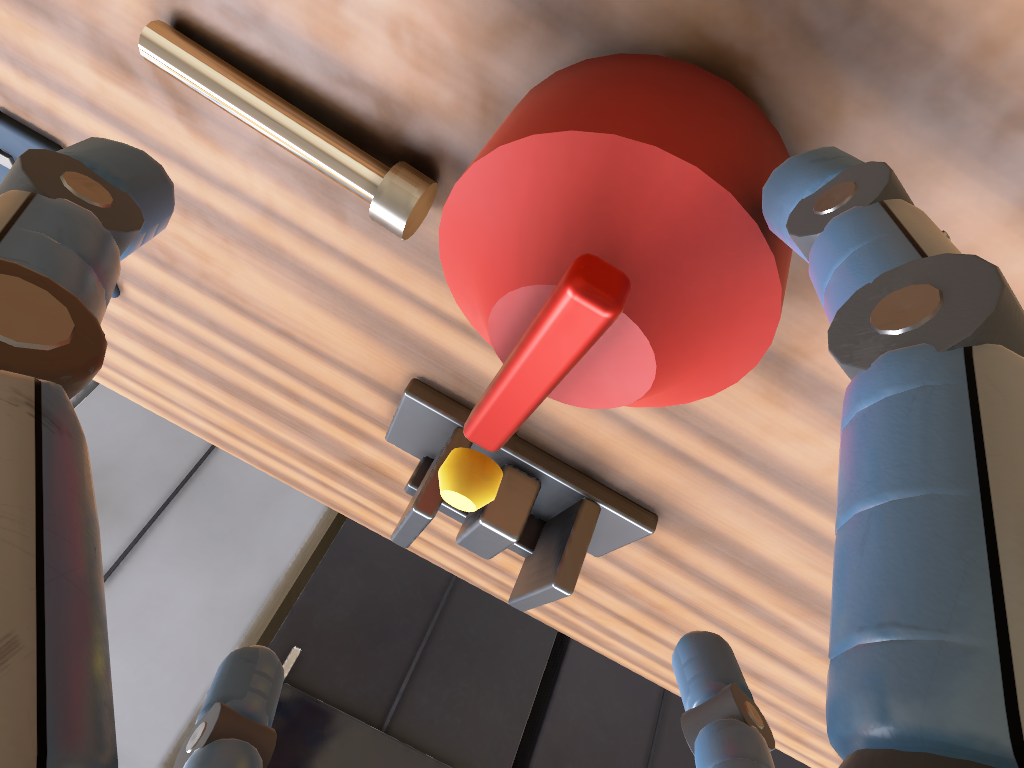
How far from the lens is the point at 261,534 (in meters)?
1.883

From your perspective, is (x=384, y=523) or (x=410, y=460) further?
(x=384, y=523)

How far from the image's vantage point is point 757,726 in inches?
6.78

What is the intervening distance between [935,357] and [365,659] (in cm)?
202.2

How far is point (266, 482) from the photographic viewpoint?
6.432 feet

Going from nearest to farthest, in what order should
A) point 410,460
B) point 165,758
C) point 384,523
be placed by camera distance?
point 410,460
point 384,523
point 165,758

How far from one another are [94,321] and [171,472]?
2097 mm

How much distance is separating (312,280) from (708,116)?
0.766ft

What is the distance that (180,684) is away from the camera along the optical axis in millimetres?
1640

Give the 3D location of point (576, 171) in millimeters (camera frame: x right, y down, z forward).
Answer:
(16, -54, 148)

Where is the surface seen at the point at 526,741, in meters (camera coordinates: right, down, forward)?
(0.049, 1.213, 1.970)

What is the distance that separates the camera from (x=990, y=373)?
66 millimetres

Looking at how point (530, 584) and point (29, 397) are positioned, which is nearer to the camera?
point (29, 397)

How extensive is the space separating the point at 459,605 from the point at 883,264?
207.0cm

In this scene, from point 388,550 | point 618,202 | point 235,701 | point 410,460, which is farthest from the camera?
point 388,550

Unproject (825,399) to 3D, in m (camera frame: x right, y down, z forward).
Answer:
(0.131, 0.006, 0.242)

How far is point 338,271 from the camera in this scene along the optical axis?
0.305 m

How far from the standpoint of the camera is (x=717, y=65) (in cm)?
16.3

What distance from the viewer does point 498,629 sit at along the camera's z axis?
2.000 m

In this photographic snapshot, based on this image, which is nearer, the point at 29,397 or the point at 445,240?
the point at 29,397

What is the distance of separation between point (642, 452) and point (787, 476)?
0.242 ft

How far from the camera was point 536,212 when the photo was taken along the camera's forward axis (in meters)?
0.156

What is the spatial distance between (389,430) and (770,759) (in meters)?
0.293
